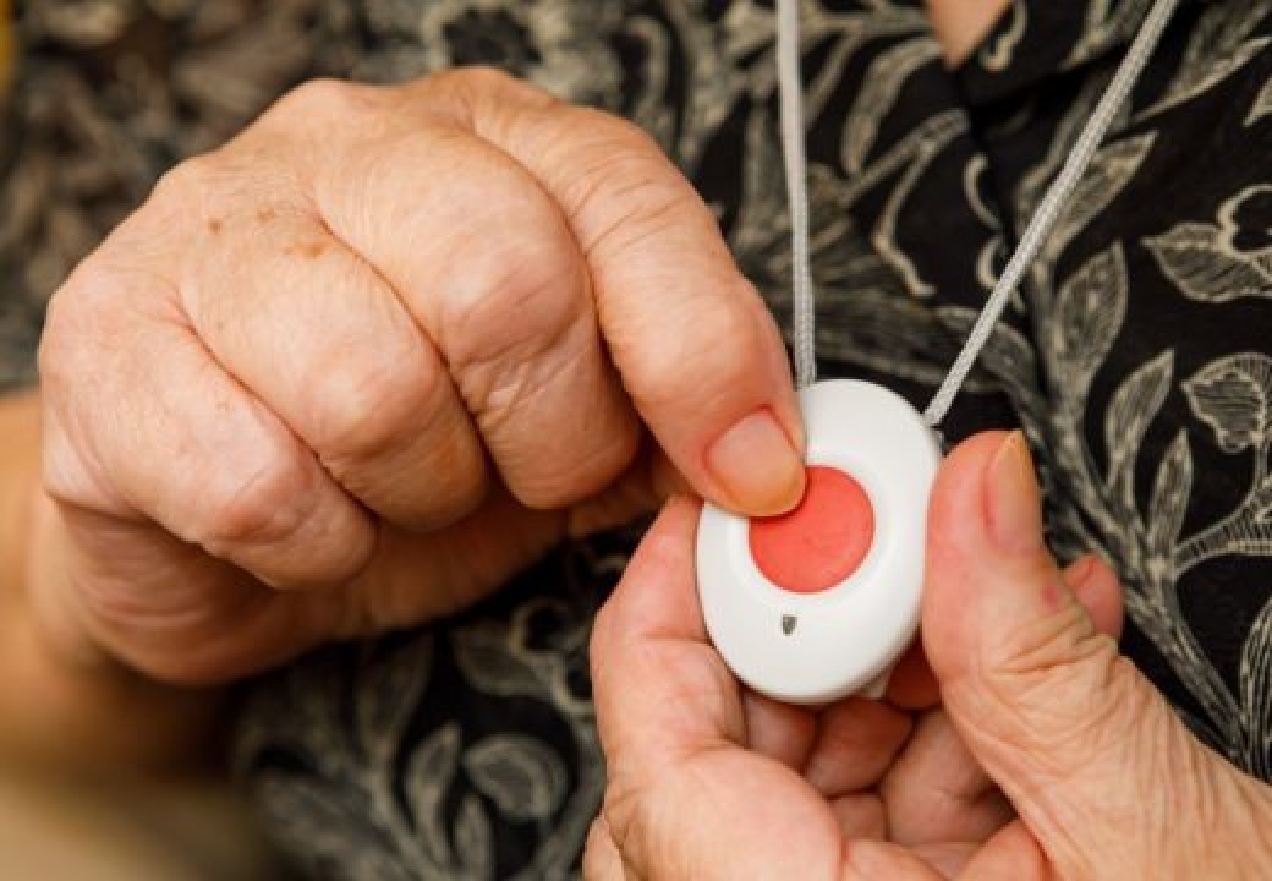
Is the white pendant small enough across to fit a 2cm opening? Return a boolean.
=> False
Need the white pendant's length. No need to be exact.
=> 4cm end to end.
Find the depth of the white pendant. No need to be exact.
=> Around 29cm.
camera to the red button at column 815, row 534 distance pls
No need to be exact.
=> Approximately 29cm.
